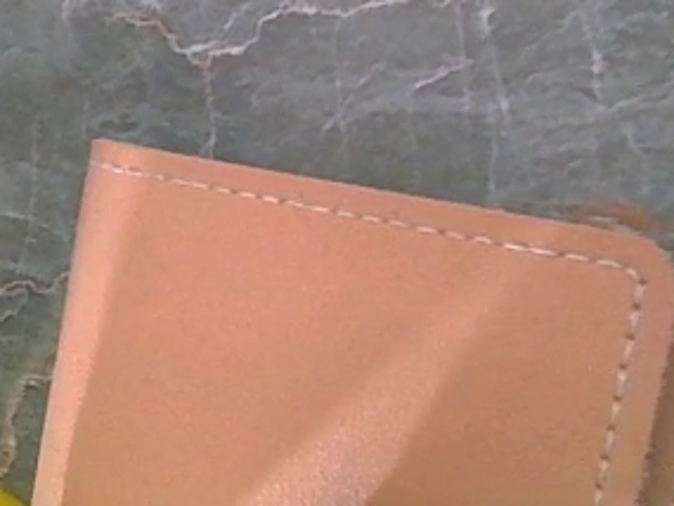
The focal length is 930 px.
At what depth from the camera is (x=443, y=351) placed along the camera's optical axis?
9.7 cm

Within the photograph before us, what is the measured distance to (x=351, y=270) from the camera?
0.332ft

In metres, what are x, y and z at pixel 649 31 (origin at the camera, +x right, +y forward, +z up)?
(0.034, 0.100, 0.024)

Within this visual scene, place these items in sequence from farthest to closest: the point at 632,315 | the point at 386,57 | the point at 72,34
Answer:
the point at 72,34
the point at 386,57
the point at 632,315

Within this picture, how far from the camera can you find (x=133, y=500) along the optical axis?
0.373 feet

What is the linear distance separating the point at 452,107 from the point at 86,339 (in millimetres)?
54

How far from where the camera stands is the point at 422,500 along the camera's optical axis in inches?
3.85

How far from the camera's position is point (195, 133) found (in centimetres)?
12.5

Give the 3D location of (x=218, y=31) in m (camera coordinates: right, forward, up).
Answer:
(-0.016, 0.124, 0.030)

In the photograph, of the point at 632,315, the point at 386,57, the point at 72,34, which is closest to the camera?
the point at 632,315

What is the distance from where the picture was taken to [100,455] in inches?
4.56

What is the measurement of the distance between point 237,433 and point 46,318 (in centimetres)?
4.6

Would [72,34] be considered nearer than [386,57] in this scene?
No

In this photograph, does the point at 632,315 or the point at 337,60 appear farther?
the point at 337,60

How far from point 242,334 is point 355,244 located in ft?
0.057

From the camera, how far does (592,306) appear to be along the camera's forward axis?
9.1cm

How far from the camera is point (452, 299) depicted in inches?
3.79

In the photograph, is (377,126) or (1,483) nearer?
(377,126)

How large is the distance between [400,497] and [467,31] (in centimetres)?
5.4

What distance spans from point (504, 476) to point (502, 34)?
0.162 ft

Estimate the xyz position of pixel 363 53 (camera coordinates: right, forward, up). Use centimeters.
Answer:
(0.3, 11.5, 2.5)

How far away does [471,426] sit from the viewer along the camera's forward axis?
96 millimetres

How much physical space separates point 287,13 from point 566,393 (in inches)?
2.36
